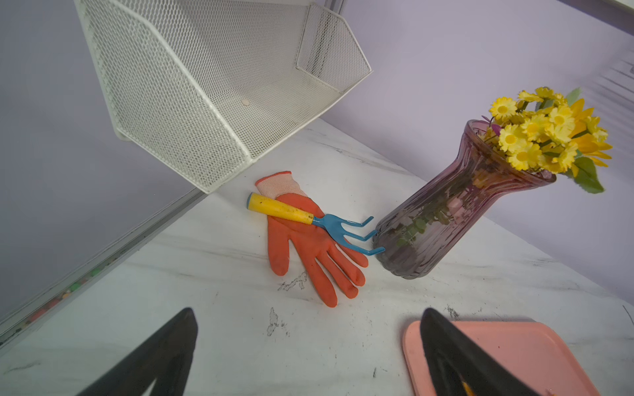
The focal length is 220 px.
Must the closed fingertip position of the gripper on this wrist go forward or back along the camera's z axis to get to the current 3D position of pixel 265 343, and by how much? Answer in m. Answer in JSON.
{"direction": "forward", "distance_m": 0.147}

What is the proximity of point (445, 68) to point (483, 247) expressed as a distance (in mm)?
362

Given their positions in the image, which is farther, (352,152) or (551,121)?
(352,152)

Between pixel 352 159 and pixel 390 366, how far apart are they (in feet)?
1.231

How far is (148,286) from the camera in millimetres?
243

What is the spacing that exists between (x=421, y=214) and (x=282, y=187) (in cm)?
21.6

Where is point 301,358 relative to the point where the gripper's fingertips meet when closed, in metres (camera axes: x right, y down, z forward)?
(-0.011, 0.117, 0.148)

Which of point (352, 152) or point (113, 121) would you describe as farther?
point (352, 152)

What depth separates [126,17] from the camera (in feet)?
0.397

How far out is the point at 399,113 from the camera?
54.6cm

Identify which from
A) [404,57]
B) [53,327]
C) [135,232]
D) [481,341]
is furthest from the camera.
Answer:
[404,57]

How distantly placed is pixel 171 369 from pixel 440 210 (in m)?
0.290

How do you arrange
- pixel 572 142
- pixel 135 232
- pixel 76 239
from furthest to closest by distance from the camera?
pixel 135 232 → pixel 76 239 → pixel 572 142

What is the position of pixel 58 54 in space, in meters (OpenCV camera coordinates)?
(-0.188, -0.098, 0.164)

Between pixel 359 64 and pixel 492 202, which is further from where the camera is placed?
pixel 359 64

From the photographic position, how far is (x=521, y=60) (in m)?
0.411

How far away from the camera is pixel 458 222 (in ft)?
0.879

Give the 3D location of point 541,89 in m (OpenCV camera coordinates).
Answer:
(0.215, -0.093, 0.208)

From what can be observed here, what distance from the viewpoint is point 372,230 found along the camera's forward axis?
364 millimetres

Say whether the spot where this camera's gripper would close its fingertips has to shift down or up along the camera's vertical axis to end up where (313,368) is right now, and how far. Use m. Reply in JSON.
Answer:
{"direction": "down", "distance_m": 0.126}

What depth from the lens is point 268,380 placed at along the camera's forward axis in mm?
223

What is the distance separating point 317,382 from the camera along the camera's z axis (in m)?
0.234

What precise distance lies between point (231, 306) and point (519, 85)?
613mm

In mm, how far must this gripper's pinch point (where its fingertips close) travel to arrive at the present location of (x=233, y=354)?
186

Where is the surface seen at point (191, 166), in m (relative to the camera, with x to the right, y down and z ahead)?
(-0.091, -0.020, 0.168)

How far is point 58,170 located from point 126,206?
0.086 metres

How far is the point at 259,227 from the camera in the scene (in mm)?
330
